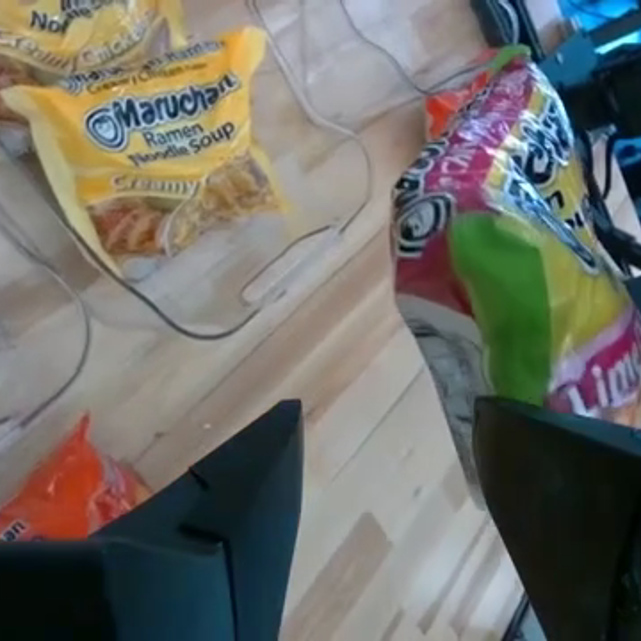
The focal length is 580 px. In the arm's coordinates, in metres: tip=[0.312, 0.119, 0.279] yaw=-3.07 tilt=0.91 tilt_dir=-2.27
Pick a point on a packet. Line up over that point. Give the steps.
Packet: at (526, 250)
Where the gripper would land: (14, 458)
Error right in the picture ≈ 0.014 m
Error up in the picture ≈ 0.033 m
Picture right, in the arm's axes = (cos(yaw), sin(yaw)) = (cos(-3.07), sin(-3.07)) = (-0.997, -0.072)
Picture up, in the arm's axes = (-sin(yaw), cos(yaw)) = (0.072, -0.997)
Move = error right · picture right + error up · picture up = 0.014 · (-0.997, -0.072) + 0.033 · (0.072, -0.997) = (-0.012, -0.034) m
New position = tip + move = (0.312, 0.119) + (-0.012, -0.034) = (0.300, 0.085) m
Length of the move = √((-0.012)² + (-0.034)²) = 0.036 m
Lined up already (within 0.02 m)? 0.036 ≥ 0.02, so no
